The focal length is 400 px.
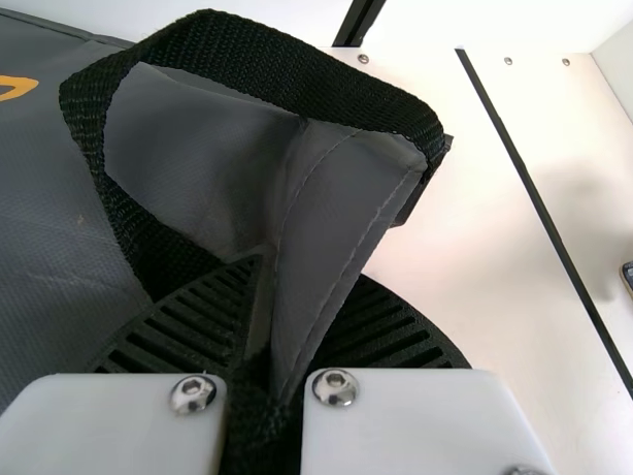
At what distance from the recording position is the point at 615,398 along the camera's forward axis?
1.411ft

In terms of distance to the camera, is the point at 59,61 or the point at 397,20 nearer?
the point at 59,61

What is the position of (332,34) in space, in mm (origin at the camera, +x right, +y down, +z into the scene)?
(18, -234, 460)

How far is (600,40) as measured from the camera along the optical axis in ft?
2.156

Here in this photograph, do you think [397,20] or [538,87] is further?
[538,87]

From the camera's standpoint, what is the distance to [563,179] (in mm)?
535

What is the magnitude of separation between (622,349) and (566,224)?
15.6 centimetres

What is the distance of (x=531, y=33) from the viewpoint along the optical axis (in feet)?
1.897

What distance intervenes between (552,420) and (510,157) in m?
0.308

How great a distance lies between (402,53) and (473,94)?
112 millimetres

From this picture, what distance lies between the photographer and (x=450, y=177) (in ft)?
1.521

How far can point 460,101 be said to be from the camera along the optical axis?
1.704ft

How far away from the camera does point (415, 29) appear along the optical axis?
496 millimetres

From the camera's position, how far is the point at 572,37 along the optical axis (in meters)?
0.621

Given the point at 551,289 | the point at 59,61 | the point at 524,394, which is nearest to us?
the point at 59,61

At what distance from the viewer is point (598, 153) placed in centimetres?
58.5

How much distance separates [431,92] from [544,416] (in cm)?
38.3

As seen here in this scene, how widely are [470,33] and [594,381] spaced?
45.1 cm

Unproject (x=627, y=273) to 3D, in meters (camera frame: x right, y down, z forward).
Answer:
(0.392, 0.045, 0.503)

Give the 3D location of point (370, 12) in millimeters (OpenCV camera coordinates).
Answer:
(61, -252, 445)

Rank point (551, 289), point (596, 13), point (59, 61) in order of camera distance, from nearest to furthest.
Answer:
point (59, 61)
point (551, 289)
point (596, 13)

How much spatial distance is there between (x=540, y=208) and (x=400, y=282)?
24.0 cm

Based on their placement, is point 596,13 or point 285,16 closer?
point 285,16
